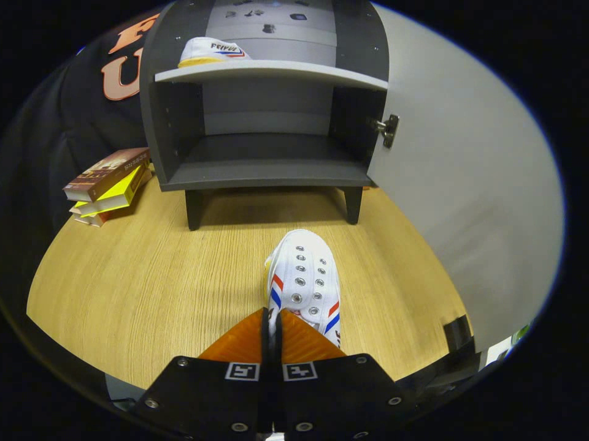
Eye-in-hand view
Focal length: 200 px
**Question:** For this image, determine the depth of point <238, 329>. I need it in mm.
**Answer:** 106 millimeters.

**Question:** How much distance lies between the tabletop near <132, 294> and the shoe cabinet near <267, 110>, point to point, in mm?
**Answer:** 522 millimeters.

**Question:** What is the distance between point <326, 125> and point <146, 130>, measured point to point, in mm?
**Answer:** 424 millimeters.

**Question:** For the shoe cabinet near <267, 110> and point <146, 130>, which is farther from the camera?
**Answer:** The shoe cabinet near <267, 110>.

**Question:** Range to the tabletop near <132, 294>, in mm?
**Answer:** 219 millimeters.

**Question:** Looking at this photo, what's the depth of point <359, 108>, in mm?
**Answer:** 310 millimeters.

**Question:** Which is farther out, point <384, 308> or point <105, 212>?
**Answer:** Point <105, 212>.

